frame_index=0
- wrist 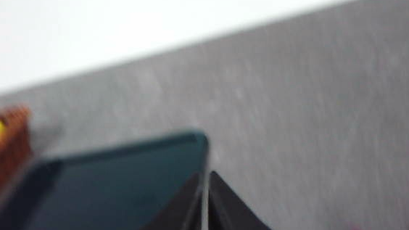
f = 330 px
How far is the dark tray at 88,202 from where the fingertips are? 297 millimetres
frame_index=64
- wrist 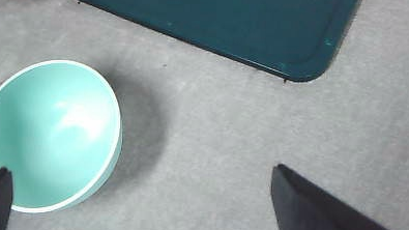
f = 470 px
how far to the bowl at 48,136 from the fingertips 295 millimetres
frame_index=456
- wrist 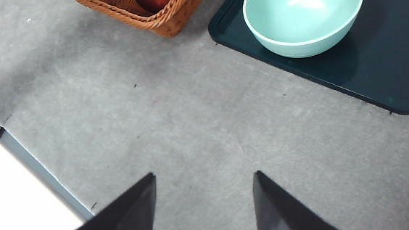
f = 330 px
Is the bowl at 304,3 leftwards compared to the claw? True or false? false
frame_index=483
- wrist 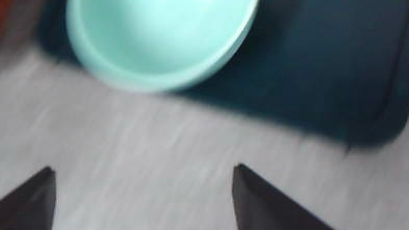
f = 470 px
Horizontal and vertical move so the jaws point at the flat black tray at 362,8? 136 millimetres to the right; 2 millimetres up
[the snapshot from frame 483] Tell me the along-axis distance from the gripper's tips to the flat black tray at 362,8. 179 millimetres
